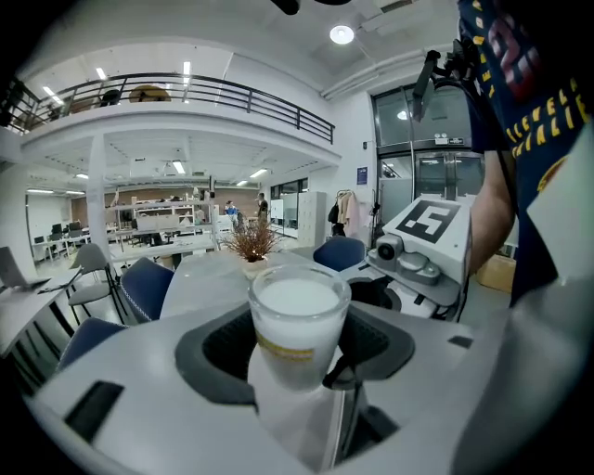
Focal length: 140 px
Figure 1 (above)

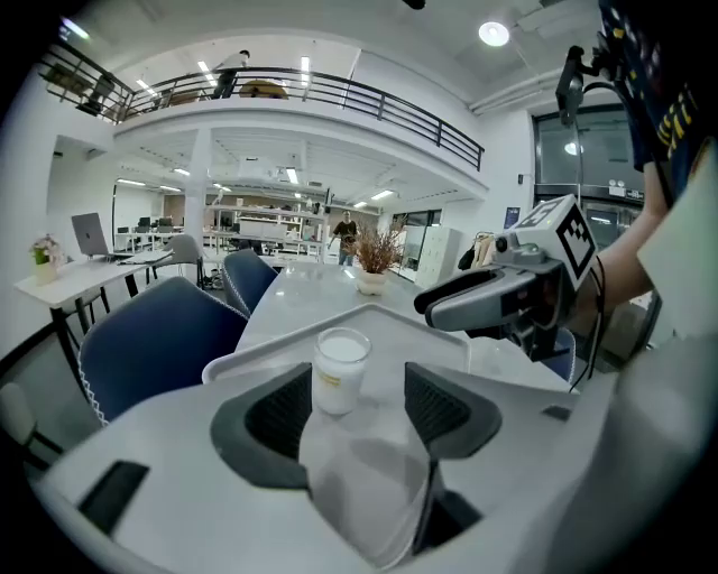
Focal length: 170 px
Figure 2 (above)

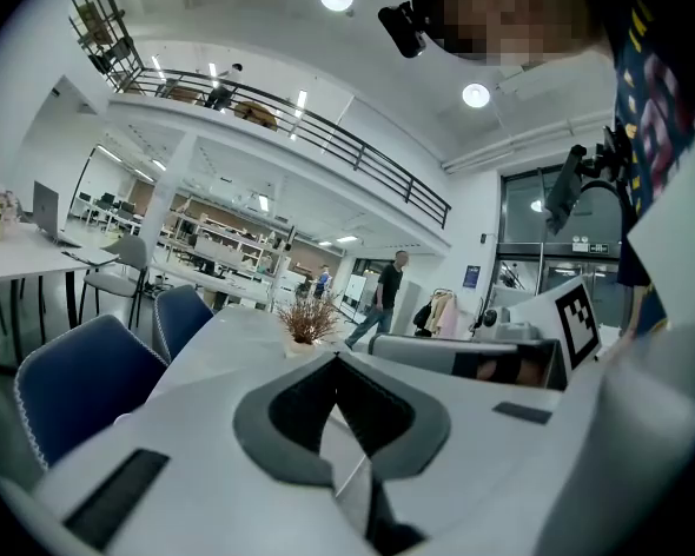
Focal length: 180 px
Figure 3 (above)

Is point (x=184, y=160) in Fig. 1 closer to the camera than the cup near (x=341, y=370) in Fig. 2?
nope
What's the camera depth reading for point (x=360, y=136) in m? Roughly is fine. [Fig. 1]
3.1
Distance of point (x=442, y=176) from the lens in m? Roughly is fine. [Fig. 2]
2.7
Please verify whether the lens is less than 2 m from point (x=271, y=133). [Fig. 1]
nope
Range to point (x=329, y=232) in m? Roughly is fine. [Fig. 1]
4.4
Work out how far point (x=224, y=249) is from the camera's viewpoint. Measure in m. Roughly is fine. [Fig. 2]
5.7
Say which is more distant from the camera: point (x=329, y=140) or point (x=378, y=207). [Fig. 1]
point (x=329, y=140)
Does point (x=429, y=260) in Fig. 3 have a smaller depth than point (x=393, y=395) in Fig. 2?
nope
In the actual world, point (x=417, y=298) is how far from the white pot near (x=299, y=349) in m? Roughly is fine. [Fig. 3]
4.2
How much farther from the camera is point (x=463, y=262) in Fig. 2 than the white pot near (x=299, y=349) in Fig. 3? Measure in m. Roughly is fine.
2.6
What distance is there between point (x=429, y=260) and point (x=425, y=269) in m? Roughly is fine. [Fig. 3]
0.2
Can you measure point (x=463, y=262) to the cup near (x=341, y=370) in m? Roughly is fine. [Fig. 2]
3.7
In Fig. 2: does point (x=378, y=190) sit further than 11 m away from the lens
nope
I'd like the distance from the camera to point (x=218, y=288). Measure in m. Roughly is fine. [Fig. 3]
2.3
